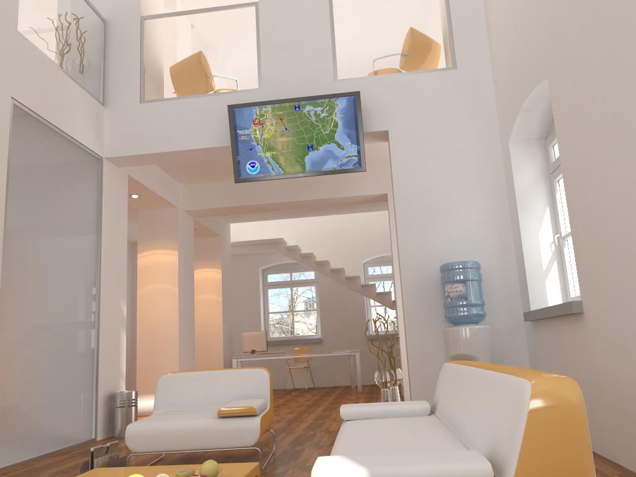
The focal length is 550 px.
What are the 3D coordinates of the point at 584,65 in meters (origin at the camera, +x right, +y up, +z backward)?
(1.62, 1.05, -3.34)

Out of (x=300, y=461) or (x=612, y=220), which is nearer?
(x=612, y=220)

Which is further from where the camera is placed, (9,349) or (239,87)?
(239,87)

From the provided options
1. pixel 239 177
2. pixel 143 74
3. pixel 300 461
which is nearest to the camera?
pixel 300 461

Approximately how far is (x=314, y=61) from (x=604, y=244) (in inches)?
151

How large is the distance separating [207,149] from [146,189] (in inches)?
66.2

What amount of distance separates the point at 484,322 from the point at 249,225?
7.91 meters

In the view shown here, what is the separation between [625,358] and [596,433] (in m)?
0.81

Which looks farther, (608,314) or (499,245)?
(499,245)

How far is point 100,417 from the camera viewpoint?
5619mm

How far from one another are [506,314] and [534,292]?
0.40 meters

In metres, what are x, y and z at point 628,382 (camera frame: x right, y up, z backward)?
(1.73, -0.80, -3.07)

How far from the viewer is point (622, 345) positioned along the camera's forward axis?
3.11 m

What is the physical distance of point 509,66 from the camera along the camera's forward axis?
5.05 meters

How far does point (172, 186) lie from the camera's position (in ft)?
26.8

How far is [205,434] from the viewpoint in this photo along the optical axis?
3670 mm

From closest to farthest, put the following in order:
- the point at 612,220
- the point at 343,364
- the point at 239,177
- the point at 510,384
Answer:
the point at 510,384 < the point at 612,220 < the point at 239,177 < the point at 343,364

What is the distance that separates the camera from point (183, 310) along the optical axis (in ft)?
26.9

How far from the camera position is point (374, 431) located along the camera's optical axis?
2701 millimetres

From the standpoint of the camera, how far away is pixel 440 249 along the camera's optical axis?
5485 mm

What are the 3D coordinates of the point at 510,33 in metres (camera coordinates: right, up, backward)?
(1.73, 1.84, -4.94)

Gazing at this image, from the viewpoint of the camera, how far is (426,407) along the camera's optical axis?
3.21 metres

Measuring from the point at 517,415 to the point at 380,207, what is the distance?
9058 mm
